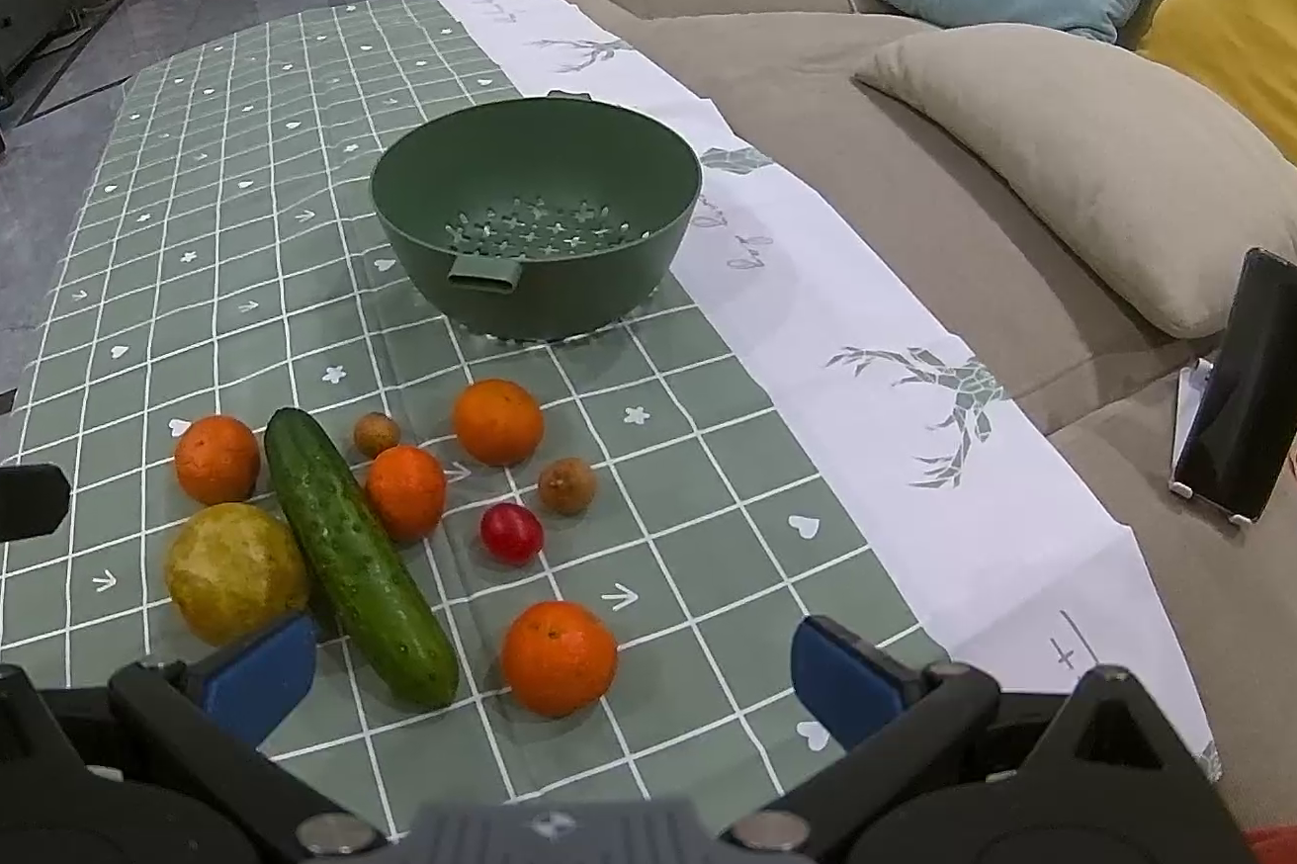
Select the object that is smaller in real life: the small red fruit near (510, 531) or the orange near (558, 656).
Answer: small red fruit
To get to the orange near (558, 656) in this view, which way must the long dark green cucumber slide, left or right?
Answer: right
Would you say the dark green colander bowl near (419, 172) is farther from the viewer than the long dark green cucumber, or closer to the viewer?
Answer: farther
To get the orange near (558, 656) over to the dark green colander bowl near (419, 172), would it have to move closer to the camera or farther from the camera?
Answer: farther
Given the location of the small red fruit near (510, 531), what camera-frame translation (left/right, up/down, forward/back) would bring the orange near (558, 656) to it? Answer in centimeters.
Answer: 2.1 to the left, then 4.1 up, then 5.5 forward
